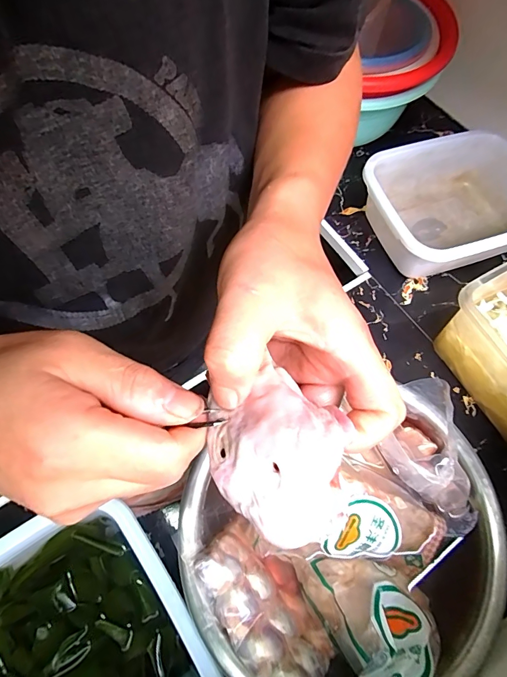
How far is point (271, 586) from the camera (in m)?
0.397
